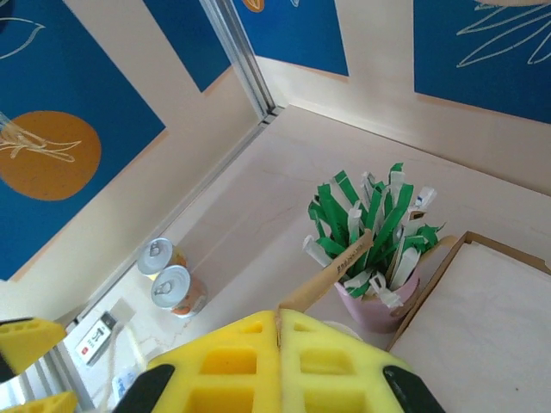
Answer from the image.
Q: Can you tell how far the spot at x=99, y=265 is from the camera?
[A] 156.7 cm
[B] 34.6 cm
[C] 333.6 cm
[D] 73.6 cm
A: D
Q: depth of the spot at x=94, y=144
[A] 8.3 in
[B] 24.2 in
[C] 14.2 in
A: B
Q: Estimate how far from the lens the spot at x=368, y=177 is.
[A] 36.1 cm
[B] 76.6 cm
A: A
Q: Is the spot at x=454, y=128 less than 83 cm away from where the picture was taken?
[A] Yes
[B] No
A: A
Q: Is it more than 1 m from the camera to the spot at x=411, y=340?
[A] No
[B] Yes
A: A
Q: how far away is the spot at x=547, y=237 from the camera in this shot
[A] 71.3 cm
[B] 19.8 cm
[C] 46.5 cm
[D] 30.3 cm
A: C
